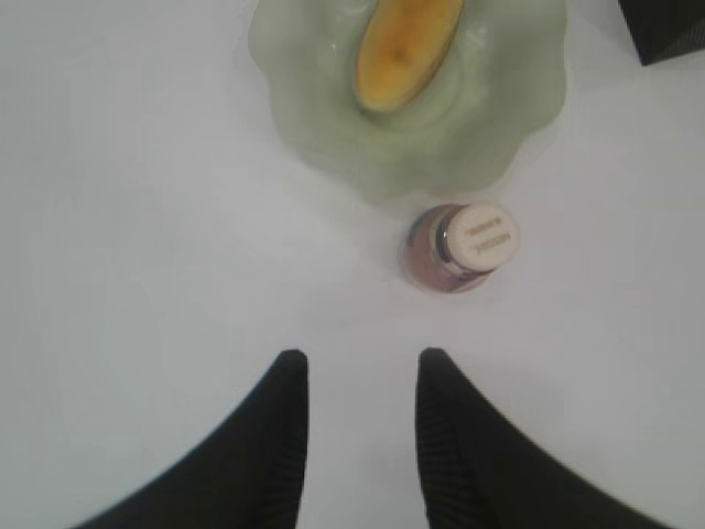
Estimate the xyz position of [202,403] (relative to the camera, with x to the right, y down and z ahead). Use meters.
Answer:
(-0.112, 0.117, 0.404)

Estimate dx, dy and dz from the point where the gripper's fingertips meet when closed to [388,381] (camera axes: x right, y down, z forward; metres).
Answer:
(0.024, 0.069, 0.284)

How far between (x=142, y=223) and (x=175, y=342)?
0.094 meters

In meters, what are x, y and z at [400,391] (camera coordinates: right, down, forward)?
(0.035, 0.108, 0.404)

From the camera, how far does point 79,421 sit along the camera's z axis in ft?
1.324

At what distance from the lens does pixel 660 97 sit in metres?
0.421

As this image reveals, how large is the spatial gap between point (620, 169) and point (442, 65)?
15.7 centimetres

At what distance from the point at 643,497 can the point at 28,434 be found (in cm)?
45.2

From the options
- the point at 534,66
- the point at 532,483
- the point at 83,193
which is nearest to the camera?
the point at 532,483

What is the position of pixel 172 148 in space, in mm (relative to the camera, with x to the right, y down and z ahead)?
(-139, -76, 420)

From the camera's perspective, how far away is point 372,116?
420 mm

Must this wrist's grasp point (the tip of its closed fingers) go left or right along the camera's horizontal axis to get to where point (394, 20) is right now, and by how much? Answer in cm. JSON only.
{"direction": "right", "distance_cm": 2.6}

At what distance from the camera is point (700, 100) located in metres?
0.420

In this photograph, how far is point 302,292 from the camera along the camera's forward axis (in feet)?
1.347

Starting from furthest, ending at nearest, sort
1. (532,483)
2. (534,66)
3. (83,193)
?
(83,193) > (534,66) > (532,483)

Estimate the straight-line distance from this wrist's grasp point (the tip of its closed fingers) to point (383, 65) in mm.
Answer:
285

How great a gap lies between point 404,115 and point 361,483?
277 millimetres

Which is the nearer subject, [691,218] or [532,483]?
[532,483]

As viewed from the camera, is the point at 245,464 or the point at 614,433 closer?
the point at 245,464

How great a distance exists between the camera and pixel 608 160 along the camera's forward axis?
0.417 meters

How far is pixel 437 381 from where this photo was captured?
0.331ft

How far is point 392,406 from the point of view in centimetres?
40.3

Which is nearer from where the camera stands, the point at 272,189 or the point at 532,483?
the point at 532,483

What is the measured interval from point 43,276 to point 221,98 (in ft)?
0.625

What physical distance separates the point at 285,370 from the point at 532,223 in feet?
1.129

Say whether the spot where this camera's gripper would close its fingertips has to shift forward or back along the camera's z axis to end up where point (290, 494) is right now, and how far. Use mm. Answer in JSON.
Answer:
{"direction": "back", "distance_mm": 23}

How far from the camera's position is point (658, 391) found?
402 mm
